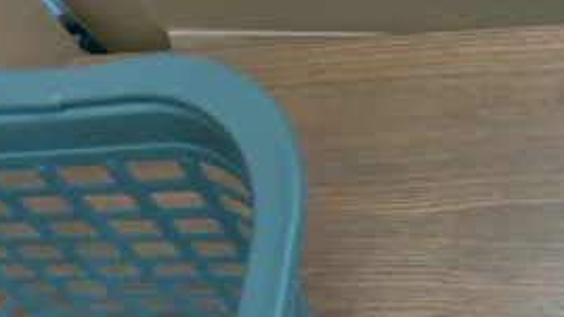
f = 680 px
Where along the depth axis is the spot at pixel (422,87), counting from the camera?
0.570 meters

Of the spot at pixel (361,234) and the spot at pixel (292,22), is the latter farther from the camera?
Yes

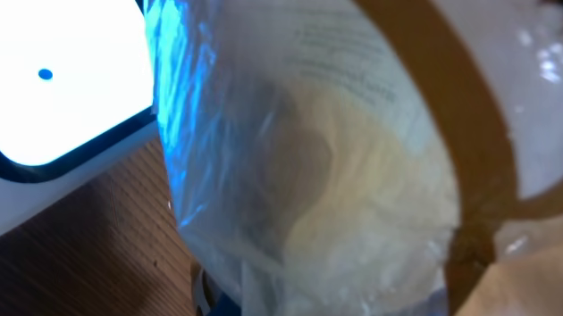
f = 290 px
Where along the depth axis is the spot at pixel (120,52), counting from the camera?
0.120 meters

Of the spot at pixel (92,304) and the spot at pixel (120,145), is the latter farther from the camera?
No

